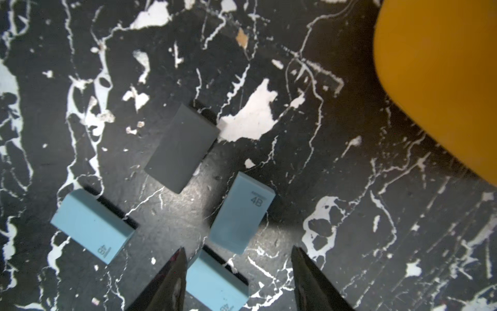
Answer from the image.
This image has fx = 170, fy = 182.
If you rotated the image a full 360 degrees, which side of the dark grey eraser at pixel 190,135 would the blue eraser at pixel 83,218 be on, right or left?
left
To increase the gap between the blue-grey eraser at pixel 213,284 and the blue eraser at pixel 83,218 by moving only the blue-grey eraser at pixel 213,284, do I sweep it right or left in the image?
right
